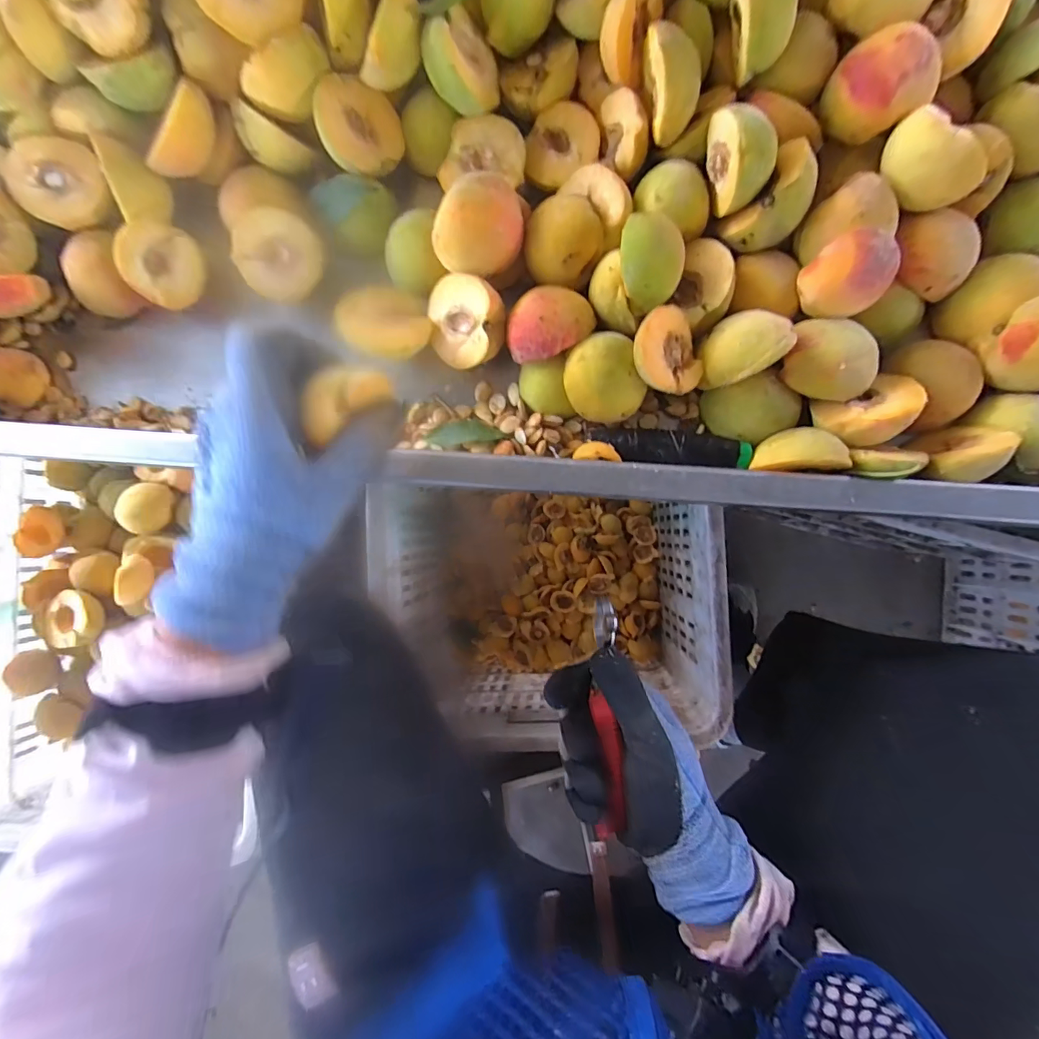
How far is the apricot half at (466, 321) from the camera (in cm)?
33.2
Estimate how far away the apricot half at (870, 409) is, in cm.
29.4
